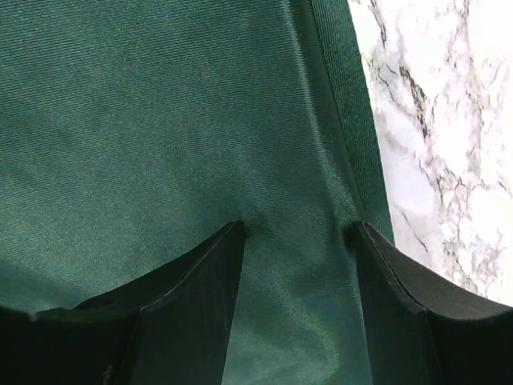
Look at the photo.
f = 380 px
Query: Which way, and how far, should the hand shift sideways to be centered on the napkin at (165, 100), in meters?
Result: Roughly 0.042 meters left for the napkin at (165, 100).
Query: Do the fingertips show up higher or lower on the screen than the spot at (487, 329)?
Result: In the 2D image, the fingertips appear higher than the spot at (487, 329).
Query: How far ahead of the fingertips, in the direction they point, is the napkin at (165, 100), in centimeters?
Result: 2.0 centimeters from the fingertips.
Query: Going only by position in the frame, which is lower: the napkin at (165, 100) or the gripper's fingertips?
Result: The gripper's fingertips are lower in the frame.
